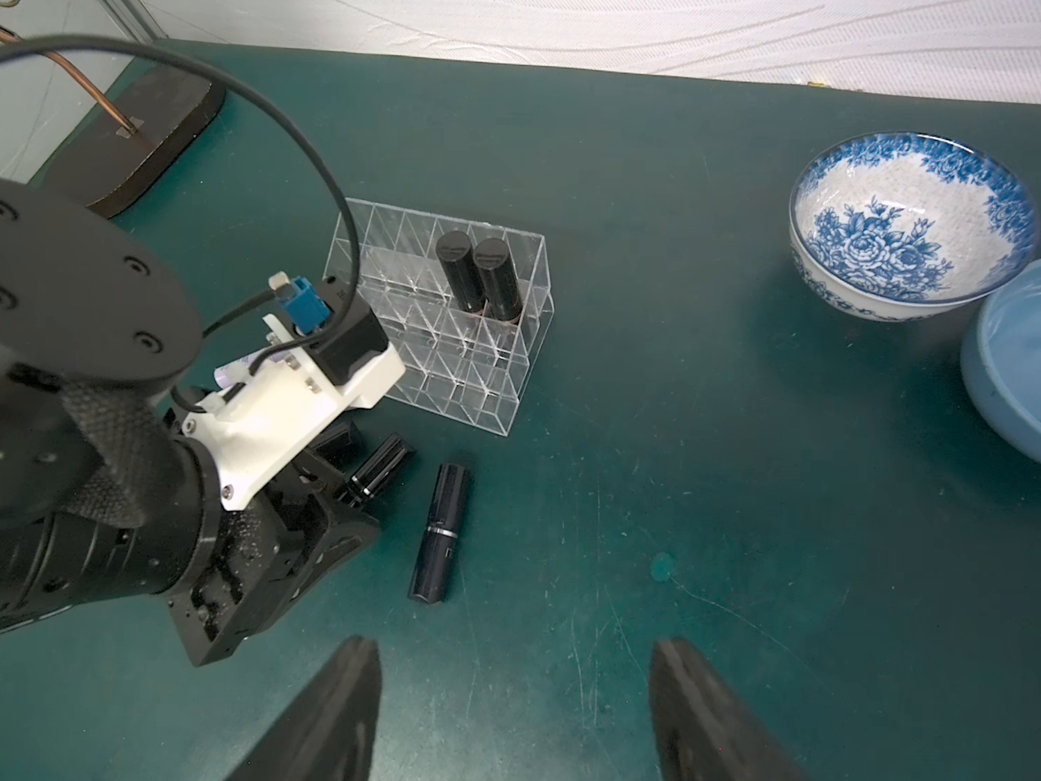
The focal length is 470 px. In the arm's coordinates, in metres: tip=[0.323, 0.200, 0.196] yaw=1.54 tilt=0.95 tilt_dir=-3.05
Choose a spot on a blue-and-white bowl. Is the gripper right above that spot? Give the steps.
Blue-and-white bowl: pixel (913, 218)
Going straight down, the gripper lands at: (563, 662)
Offset right in the image ≈ 0.237 m
Offset up in the image ≈ 0.236 m
Image right, in the arm's axes = (cos(yaw), sin(yaw)) = (cos(1.54), sin(1.54)) = (0.031, 1.000)
Image up, in the arm's axes = (-sin(yaw), cos(yaw)) = (-1.000, 0.031)
Move = offset right × image right + offset up × image up = 0.237 × (0.031, 1.000) + 0.236 × (-1.000, 0.031) = (-0.229, 0.244) m
Goal = tip + move = (0.323, 0.200) + (-0.229, 0.244) = (0.094, 0.444) m
Distance to move = √((-0.229)² + 0.244²) = 0.335 m
Lined up (within 0.02 m)? 0.335 ≥ 0.02, so no
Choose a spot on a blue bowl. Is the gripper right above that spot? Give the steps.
Blue bowl: pixel (1019, 371)
Going straight down, the gripper lands at: (563, 662)
Offset right in the image ≈ 0.269 m
Offset up in the image ≈ 0.138 m
Image right, in the arm's axes = (cos(yaw), sin(yaw)) = (cos(1.54), sin(1.54)) = (0.031, 1.000)
Image up, in the arm's axes = (-sin(yaw), cos(yaw)) = (-1.000, 0.031)
Move = offset right × image right + offset up × image up = 0.269 × (0.031, 1.000) + 0.138 × (-1.000, 0.031) = (-0.130, 0.273) m
Goal = tip + move = (0.323, 0.200) + (-0.130, 0.273) = (0.193, 0.473) m
Distance to move = √((-0.130)² + 0.273²) = 0.302 m
Lined up (within 0.02 m)? 0.302 ≥ 0.02, so no
